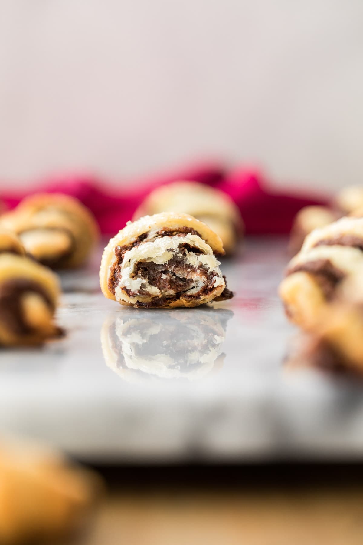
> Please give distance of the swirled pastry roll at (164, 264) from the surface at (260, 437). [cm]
8.8 cm.
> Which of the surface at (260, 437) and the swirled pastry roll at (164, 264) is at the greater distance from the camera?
The swirled pastry roll at (164, 264).
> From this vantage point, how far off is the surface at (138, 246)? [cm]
27.1 cm.
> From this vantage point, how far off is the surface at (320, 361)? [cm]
19.9 cm.
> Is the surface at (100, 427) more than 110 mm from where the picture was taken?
Yes.
